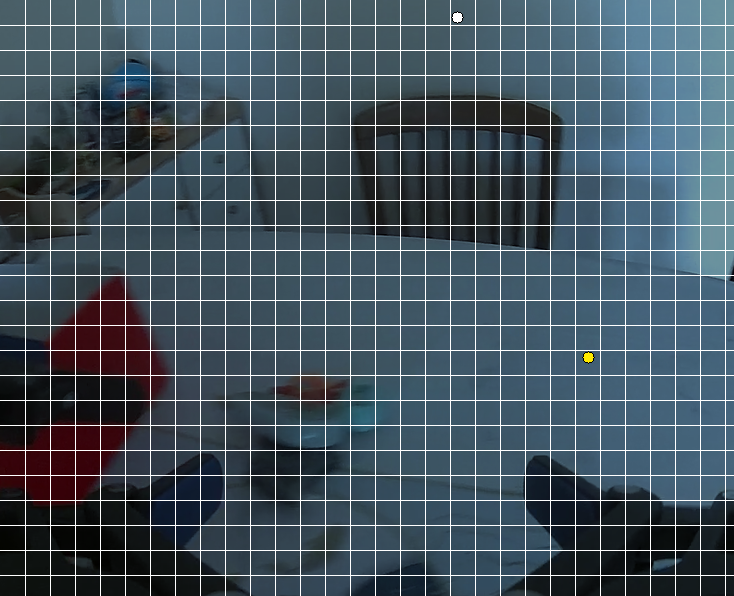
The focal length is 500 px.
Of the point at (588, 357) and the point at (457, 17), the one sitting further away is the point at (457, 17).
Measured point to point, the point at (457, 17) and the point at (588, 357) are 89.5 cm apart.
